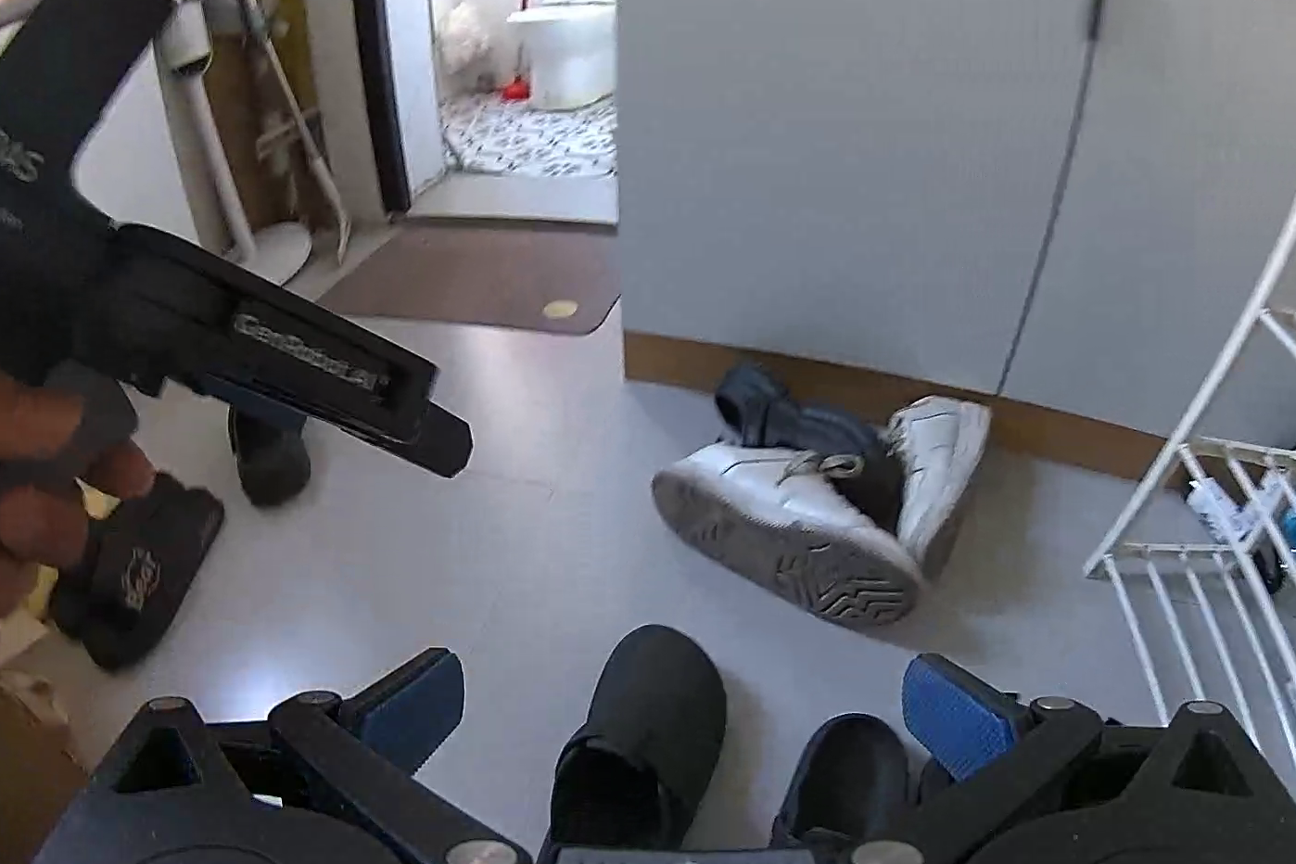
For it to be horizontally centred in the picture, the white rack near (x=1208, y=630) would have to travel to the left.
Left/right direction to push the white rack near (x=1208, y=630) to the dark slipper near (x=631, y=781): left.
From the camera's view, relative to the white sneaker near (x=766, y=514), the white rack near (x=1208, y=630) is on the right.
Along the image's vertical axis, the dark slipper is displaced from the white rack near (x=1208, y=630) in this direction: down.
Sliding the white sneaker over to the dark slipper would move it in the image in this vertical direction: down.
